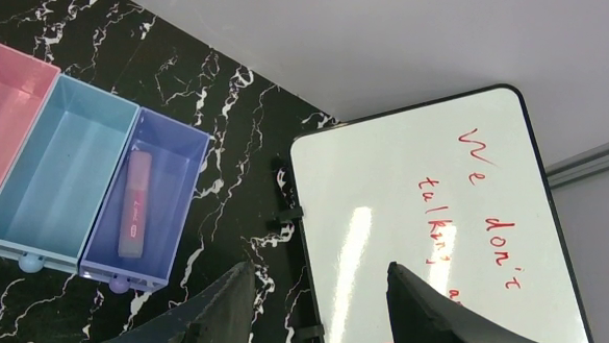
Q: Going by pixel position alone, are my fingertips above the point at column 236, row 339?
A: Yes.
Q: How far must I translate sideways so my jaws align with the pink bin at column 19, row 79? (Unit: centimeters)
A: 30.0 cm left.
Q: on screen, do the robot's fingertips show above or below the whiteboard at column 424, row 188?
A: Below.
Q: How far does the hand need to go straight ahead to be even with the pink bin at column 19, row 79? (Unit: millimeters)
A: 286 mm.
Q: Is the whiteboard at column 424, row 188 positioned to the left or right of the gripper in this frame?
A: Right.
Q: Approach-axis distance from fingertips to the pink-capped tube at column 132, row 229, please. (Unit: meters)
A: 0.185 m.
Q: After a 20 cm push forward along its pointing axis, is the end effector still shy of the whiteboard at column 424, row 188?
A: Yes.
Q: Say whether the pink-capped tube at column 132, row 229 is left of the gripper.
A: Yes.
